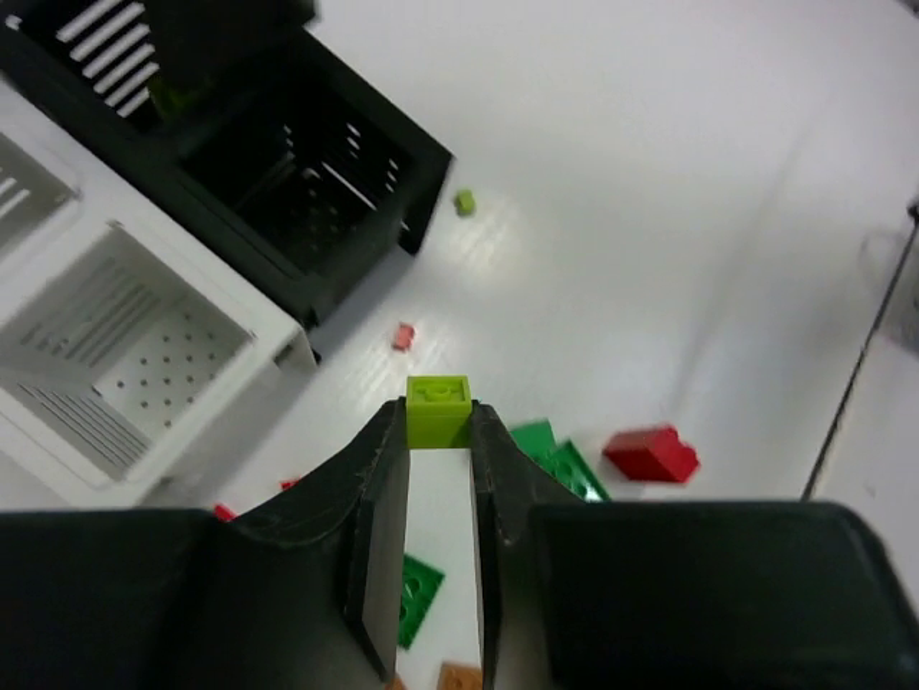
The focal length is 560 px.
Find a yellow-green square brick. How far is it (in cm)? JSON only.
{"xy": [438, 401], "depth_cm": 13.8}
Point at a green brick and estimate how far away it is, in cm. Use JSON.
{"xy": [422, 581], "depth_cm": 33.1}
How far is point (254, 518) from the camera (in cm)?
7.5
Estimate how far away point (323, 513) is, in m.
0.08
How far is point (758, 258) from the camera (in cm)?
45.2
